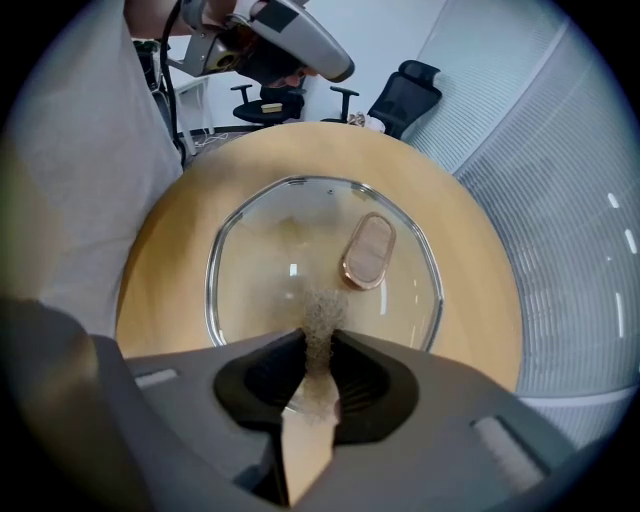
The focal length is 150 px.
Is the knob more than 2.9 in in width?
No

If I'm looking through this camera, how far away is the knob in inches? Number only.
4.4

